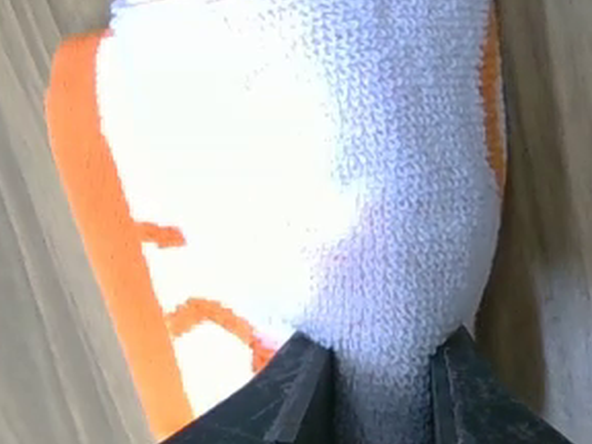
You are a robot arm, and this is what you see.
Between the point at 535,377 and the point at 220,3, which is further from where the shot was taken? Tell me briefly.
That would be the point at 535,377.
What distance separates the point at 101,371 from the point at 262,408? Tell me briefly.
Just about 13.5 centimetres.
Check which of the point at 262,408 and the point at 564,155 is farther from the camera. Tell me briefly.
I think the point at 564,155.
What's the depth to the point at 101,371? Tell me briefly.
I'd say 22.6 centimetres.
